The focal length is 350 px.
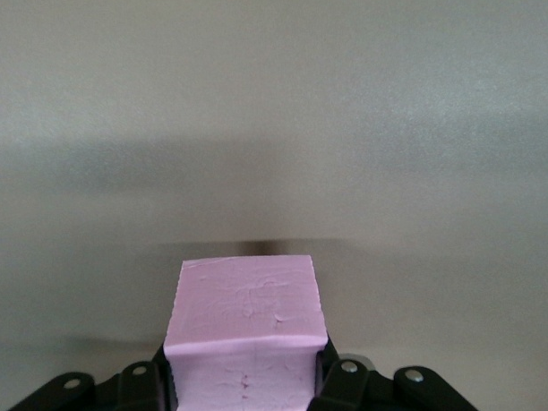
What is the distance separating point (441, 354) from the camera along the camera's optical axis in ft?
0.732

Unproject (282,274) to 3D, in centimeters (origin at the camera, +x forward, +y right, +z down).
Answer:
(16.1, 0.4, 3.2)

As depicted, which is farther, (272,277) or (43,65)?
(43,65)

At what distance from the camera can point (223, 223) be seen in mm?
213

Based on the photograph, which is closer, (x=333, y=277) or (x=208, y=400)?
(x=208, y=400)

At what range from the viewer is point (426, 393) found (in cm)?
9.7

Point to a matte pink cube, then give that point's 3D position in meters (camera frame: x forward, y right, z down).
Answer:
[245, 337], at (0.129, -0.011, 0.049)

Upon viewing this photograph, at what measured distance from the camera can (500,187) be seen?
0.202 meters

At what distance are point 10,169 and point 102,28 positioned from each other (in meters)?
0.104

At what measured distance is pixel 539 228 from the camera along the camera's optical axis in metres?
0.205

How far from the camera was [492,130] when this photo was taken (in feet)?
0.644

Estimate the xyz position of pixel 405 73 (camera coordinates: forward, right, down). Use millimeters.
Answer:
(193, 73, -73)

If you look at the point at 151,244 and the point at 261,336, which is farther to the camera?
the point at 151,244

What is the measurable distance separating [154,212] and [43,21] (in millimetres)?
124

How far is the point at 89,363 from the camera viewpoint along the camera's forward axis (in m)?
0.234

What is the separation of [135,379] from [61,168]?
6.12 inches

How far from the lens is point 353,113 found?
19.8cm
